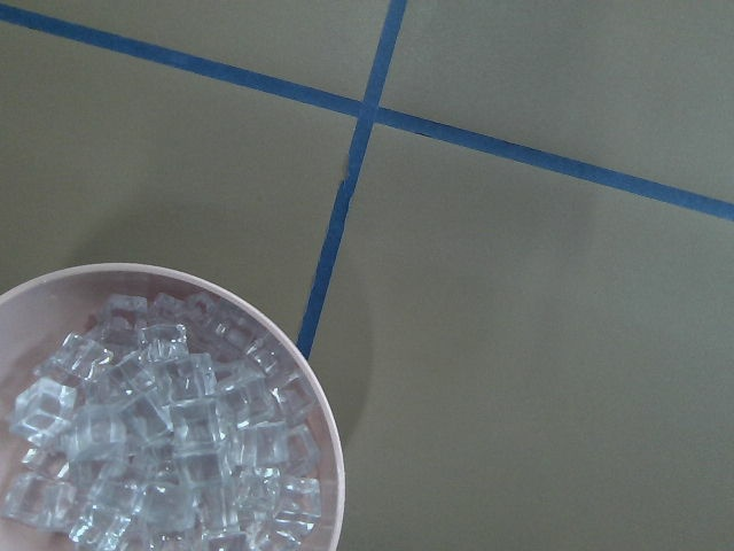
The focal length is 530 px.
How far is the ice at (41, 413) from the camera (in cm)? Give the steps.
Real span ≈ 3.2 cm
Endpoints: (30, 441), (55, 381)
Apparent span = √((55 − 30)² + (441 − 381)²) = 65 px
Distance from the camera = focal length × real span ÷ apparent span = 530 × 3.2 ÷ 65 = 26.1 cm
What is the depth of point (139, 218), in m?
0.331
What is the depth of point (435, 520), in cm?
33.6
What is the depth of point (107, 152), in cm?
33.0
